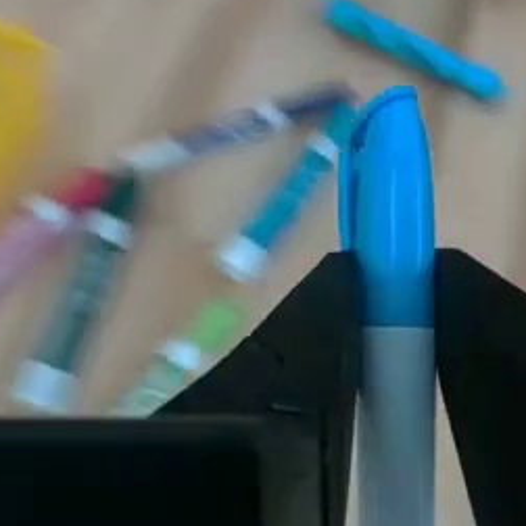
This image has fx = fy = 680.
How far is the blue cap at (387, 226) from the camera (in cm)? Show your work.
Actual size ≈ 3.6 cm
Edge pixels: (387, 90), (387, 324)
Size in the image = 324 - 90 = 234 px
Depth = focal length * actual size / size in the image = 680 * 3.6 / 234 = 10.5 cm
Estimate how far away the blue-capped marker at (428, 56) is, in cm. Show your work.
Actual size ≈ 12.5 cm
Edge pixels: (326, 6), (504, 94)
Size in the image = sqrt((504 - 326)^2 + (94 - 6)^2) = 199 px
Depth = focal length * actual size / size in the image = 680 * 12.5 / 199 = 42.7 cm
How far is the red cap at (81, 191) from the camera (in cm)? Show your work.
Actual size ≈ 2.6 cm
Edge pixels: (65, 208), (102, 171)
Size in the image = sqrt((102 - 65)^2 + (208 - 171)^2) = 52 px
Depth = focal length * actual size / size in the image = 680 * 2.6 / 52 = 34.0 cm
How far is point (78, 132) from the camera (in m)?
0.373
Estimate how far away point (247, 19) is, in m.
0.435
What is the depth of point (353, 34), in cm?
43.3
